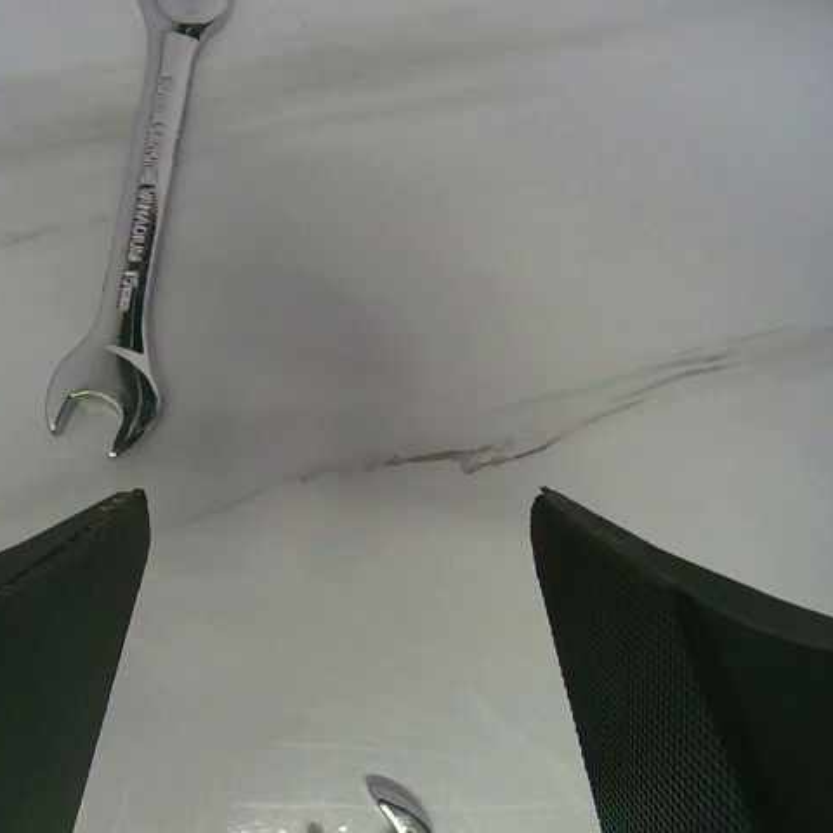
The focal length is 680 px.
Looking at the image, is the wrench near (108, 368) situated on the gripper's left or right? Answer: left
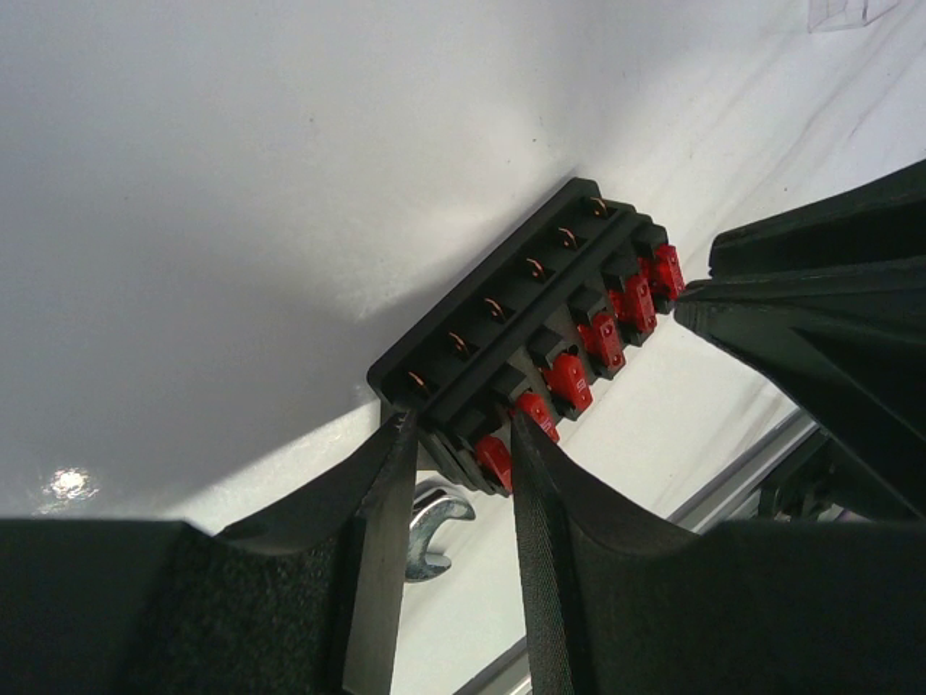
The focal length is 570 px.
Looking at the image, is the tiny red fuse near (599, 336) situated on the gripper's left or right? Answer: right
